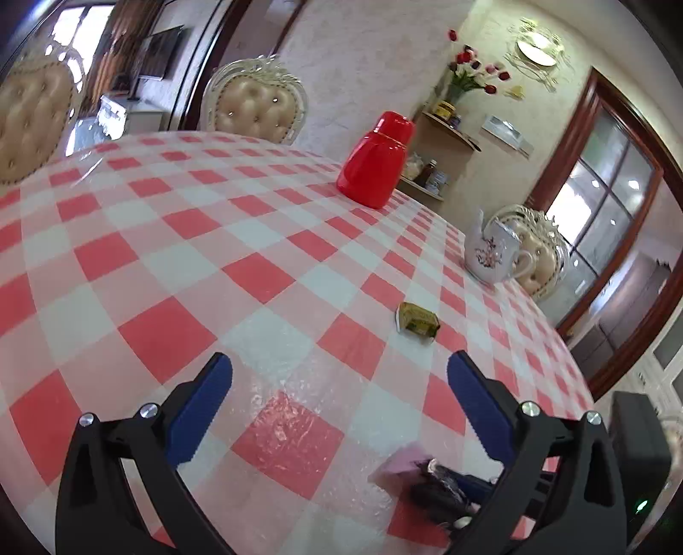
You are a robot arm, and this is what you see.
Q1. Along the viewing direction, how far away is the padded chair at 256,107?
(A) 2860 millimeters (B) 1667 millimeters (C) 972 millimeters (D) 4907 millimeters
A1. C

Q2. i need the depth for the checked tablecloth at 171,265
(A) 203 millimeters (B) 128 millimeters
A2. A

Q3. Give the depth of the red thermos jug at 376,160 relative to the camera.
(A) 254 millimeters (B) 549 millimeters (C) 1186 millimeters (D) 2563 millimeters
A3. B

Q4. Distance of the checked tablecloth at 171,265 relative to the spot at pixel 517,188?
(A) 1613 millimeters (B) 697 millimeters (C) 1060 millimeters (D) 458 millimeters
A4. A

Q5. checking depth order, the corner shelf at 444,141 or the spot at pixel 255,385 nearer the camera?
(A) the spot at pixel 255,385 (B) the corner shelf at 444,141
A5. A

